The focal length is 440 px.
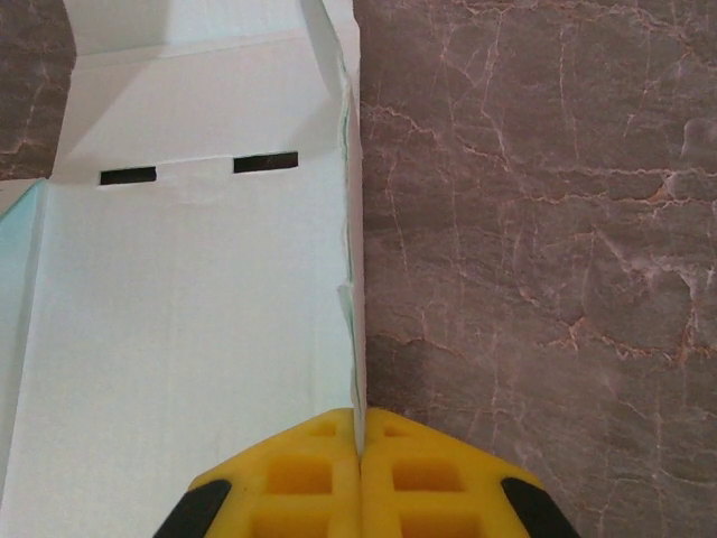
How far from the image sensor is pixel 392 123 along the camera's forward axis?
0.144m

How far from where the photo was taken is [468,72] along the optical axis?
0.148 metres

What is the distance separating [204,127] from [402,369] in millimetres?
96

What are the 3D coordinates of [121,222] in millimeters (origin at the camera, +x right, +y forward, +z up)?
(-73, 132, 13)

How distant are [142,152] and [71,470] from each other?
93 mm

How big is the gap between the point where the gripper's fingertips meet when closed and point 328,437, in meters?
0.018

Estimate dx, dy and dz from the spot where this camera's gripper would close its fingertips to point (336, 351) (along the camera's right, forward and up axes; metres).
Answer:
(-0.007, 0.023, 0.012)

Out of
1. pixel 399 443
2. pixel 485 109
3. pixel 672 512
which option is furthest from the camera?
pixel 485 109

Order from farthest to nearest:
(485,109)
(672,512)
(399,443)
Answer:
1. (485,109)
2. (672,512)
3. (399,443)

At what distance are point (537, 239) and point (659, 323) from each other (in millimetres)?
42

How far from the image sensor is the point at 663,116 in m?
0.143

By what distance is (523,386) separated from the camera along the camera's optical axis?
0.124 metres

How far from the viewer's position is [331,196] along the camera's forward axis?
0.126 meters

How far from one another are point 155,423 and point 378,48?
136 mm

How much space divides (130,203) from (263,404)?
0.242 ft

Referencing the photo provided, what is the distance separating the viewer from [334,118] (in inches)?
5.21

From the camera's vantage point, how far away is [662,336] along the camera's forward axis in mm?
126

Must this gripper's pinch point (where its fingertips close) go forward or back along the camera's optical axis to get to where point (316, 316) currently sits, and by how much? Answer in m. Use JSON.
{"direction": "forward", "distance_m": 0.026}

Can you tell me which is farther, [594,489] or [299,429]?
[594,489]

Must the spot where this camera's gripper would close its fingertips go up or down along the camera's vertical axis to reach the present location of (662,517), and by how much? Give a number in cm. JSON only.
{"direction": "down", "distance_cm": 3.2}

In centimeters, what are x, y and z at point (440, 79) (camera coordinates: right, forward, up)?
(2.6, 14.7, 6.3)

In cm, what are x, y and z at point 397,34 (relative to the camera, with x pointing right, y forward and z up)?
(1.2, 15.2, 8.1)

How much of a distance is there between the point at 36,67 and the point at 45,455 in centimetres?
12.9

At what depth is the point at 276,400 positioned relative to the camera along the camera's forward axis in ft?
0.379

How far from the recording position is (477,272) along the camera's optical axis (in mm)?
132

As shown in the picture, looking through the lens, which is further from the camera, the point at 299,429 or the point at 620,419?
the point at 620,419

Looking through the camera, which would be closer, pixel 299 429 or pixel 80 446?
pixel 299 429
